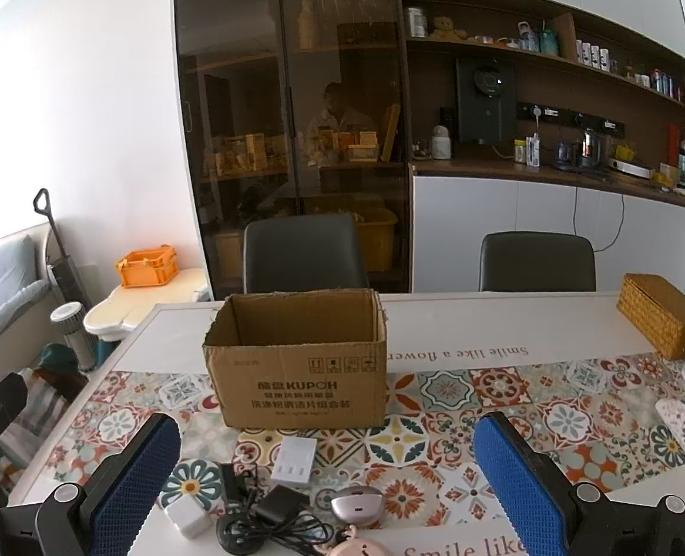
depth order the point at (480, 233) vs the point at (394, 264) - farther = The point at (394, 264).
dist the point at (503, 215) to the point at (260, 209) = 94 centimeters.
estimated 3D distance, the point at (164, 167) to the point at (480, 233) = 150 centimeters.
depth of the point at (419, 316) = 77 centimeters.
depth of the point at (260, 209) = 143 centimeters.
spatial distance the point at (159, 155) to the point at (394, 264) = 128 centimeters.
